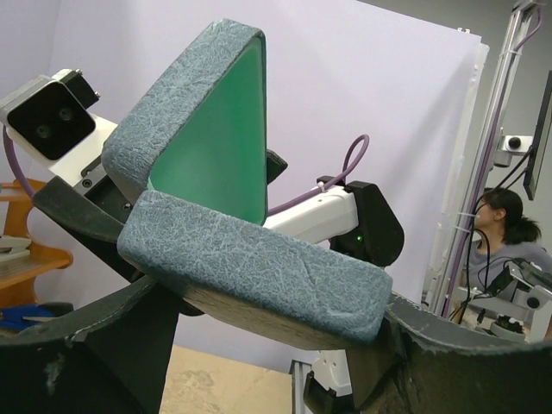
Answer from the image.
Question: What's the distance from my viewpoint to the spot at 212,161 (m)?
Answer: 0.115 m.

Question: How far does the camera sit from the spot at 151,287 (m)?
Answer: 0.105 m.

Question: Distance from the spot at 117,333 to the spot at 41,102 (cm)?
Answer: 19.8 cm.

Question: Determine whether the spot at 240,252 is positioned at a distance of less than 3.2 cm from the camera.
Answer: No.

